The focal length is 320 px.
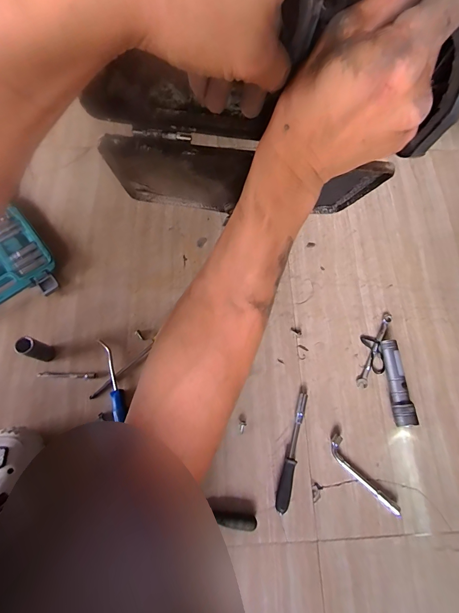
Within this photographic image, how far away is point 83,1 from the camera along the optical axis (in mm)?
129

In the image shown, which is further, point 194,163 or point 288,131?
point 194,163

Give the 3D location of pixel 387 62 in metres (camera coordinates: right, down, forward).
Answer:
(0.076, -0.118, 0.153)

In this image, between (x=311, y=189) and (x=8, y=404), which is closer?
(x=311, y=189)

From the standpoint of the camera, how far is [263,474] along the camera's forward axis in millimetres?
522

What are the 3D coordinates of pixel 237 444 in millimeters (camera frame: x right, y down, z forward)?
(14, 237, 546)

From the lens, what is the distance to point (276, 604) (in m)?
0.48

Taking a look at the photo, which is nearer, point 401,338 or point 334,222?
point 401,338

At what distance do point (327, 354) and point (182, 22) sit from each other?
0.54 meters

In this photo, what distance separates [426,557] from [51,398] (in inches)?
24.98

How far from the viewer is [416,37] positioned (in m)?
0.15

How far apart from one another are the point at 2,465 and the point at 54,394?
0.404 ft

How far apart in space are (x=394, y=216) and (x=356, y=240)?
0.11m

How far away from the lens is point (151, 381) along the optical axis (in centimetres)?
23.5

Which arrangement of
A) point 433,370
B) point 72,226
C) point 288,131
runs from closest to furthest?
point 288,131
point 433,370
point 72,226

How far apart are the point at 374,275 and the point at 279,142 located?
520 mm

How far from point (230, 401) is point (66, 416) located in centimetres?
41.5

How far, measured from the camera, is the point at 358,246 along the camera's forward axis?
675 millimetres

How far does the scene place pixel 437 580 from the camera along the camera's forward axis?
41.0 cm

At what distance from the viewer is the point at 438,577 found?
0.41 m

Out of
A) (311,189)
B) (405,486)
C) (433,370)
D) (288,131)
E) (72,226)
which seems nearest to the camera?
(288,131)

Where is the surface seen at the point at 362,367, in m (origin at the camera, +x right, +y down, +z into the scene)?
(0.244, 0.113, 0.584)

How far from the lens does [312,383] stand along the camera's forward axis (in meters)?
0.58
